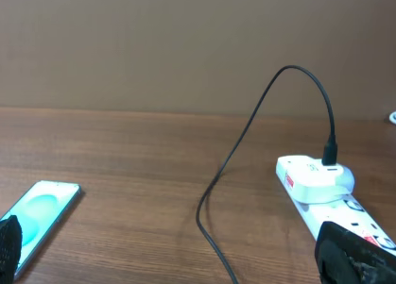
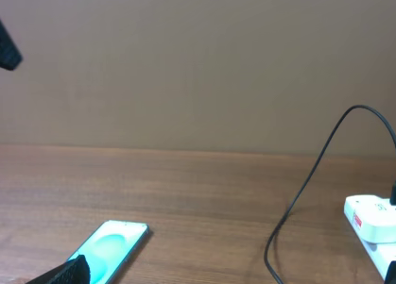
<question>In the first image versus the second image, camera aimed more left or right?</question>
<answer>right</answer>
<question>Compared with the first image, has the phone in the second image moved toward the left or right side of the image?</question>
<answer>right</answer>
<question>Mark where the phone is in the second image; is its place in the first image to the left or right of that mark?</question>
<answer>left</answer>
